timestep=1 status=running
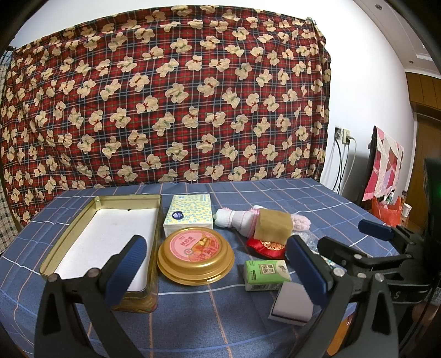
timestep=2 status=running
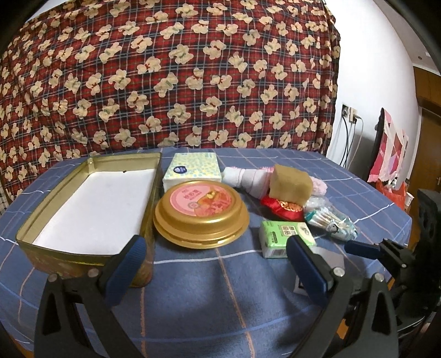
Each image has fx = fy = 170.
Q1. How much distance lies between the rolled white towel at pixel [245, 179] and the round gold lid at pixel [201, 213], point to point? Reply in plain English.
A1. The rolled white towel at pixel [245, 179] and the round gold lid at pixel [201, 213] are 0.151 meters apart.

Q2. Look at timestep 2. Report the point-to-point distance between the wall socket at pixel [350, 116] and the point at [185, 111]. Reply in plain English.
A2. The real-world distance between the wall socket at pixel [350, 116] and the point at [185, 111] is approximately 0.911 meters.

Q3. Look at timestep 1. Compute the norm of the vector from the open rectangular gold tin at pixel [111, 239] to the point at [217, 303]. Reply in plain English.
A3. Taking depth into account, the open rectangular gold tin at pixel [111, 239] and the point at [217, 303] are 0.240 meters apart.

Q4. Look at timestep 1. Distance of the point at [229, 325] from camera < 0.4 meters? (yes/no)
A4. Yes

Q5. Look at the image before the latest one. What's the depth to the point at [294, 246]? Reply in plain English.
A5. From the lens, the point at [294, 246] is about 0.094 meters away.

